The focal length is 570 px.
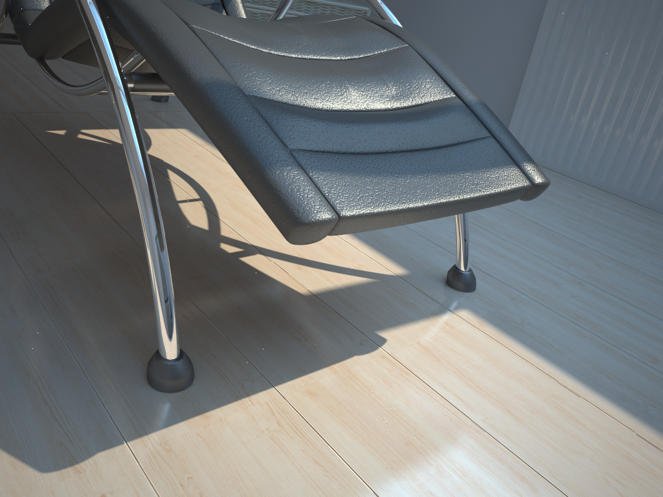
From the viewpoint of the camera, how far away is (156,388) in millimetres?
905

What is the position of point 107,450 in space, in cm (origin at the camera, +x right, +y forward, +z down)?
(-31, 78, 28)

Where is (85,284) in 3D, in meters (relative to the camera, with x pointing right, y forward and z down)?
(-0.49, 1.14, 0.07)

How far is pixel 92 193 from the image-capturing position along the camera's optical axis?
5.04 ft

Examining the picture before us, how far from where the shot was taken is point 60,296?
109 centimetres

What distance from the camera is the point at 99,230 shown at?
4.43 ft

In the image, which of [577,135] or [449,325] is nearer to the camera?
[449,325]

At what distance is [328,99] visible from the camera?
101cm

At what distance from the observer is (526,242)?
5.72 feet

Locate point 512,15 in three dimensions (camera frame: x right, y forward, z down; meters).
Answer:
(0.87, 2.75, -1.12)

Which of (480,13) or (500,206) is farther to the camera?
(480,13)

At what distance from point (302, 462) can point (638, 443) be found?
59cm

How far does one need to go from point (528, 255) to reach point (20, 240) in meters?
1.31

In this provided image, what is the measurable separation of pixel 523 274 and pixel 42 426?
1.19 m

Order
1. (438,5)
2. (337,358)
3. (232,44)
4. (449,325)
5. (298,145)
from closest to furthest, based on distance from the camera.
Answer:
(298,145)
(232,44)
(337,358)
(449,325)
(438,5)

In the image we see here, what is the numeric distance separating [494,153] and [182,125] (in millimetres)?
1495

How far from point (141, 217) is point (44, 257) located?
449 mm

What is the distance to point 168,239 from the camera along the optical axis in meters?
1.37

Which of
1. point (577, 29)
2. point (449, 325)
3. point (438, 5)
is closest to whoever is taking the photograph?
point (449, 325)

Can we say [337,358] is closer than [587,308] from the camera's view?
Yes

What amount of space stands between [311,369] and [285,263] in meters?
0.39

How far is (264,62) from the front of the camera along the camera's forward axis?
0.97 metres

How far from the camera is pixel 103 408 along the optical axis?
853 mm
